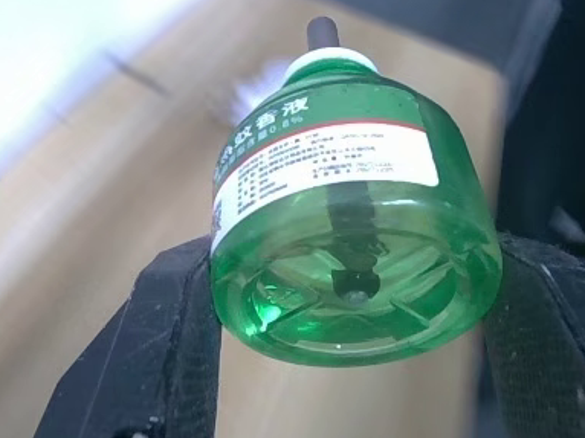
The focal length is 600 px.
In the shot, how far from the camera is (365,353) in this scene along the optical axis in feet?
0.31

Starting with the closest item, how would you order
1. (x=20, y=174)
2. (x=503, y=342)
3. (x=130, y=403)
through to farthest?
(x=130, y=403), (x=503, y=342), (x=20, y=174)

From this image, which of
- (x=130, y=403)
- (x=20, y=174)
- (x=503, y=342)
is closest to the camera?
(x=130, y=403)

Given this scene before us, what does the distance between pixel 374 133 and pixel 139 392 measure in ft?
0.14

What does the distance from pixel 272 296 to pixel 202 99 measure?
1.303ft

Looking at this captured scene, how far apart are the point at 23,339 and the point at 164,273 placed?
255mm

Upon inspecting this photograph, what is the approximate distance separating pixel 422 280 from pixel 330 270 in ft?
0.04

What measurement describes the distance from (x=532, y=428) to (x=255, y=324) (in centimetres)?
3.9

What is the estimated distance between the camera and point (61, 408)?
6.2 centimetres

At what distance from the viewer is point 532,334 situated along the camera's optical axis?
0.07m

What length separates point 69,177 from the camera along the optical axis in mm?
384

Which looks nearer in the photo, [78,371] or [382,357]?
[78,371]

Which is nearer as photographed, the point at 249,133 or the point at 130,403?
the point at 130,403

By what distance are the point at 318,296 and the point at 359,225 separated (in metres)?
0.01

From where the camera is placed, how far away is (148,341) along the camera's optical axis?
0.223 feet

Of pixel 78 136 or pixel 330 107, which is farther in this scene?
pixel 78 136

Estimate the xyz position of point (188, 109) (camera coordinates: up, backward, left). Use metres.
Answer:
(0.083, -0.452, 0.078)

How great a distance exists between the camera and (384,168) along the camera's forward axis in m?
0.08

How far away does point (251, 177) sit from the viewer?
85mm

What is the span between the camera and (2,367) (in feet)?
0.96

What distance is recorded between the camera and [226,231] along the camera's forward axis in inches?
3.26

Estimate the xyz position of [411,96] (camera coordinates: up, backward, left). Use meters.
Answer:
(0.019, -0.091, -0.018)

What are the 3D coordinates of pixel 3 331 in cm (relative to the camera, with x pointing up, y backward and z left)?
(-5.6, -30.4, 14.4)
